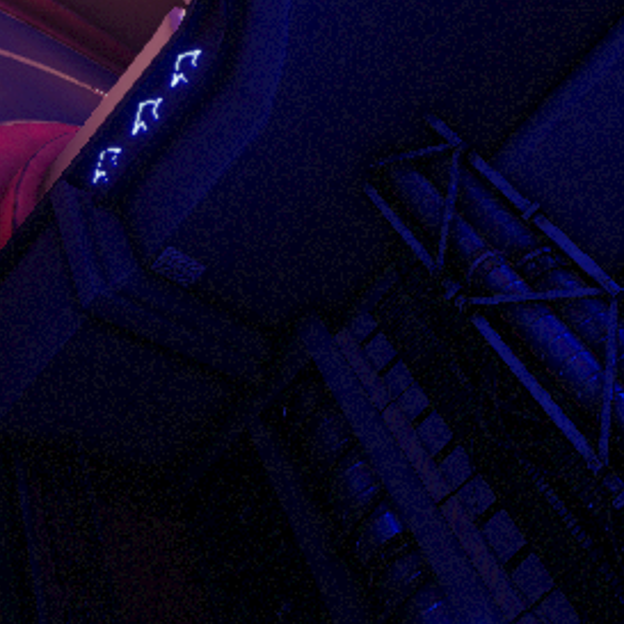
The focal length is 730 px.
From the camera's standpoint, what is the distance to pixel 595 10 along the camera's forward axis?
50.6 feet

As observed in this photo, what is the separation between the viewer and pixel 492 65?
15.4 metres

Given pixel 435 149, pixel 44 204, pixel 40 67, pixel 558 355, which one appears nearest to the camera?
pixel 558 355

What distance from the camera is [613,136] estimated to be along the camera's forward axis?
15506 millimetres

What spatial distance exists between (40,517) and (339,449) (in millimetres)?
5770

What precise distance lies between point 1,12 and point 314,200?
111ft

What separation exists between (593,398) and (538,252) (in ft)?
12.2

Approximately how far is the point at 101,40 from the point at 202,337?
133 ft

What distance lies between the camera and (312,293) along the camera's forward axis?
17355 mm

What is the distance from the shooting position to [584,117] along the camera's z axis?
15582 mm

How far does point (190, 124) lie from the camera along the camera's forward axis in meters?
16.7

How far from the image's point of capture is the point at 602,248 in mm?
15917

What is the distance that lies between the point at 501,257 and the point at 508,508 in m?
4.39

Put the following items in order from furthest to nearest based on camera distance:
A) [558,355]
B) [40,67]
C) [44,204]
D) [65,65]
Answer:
1. [65,65]
2. [40,67]
3. [44,204]
4. [558,355]

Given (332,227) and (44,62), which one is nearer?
(332,227)

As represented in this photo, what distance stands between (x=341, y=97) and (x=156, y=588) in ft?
34.4

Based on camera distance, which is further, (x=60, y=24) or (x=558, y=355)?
(x=60, y=24)

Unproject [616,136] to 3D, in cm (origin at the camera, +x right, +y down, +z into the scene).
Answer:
(672, -386, 1549)

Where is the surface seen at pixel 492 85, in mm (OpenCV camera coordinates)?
(3960, -4774, 15699)

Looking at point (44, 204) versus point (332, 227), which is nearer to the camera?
point (332, 227)

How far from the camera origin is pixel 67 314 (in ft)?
52.1

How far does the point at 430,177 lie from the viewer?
15928 millimetres

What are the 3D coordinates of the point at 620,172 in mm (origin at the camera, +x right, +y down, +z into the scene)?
(6901, -3104, 15596)
